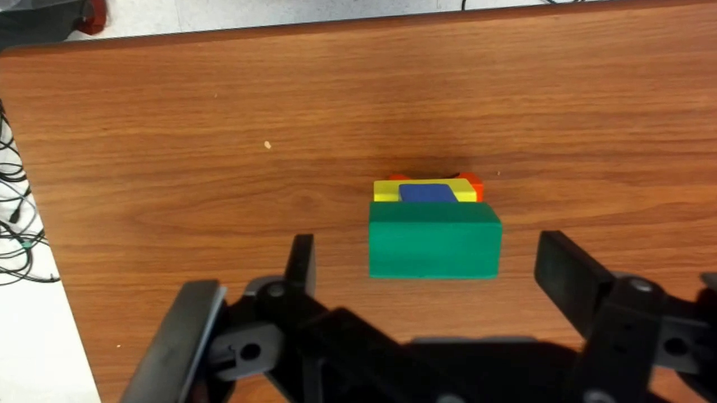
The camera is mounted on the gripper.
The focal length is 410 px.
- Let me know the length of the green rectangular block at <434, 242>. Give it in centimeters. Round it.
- 6 centimeters
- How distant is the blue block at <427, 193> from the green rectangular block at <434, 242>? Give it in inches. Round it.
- 2 inches
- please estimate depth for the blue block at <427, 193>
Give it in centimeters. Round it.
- 23 centimeters
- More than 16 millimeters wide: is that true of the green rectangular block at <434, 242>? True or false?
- True
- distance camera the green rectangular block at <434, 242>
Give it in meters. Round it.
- 0.19 meters
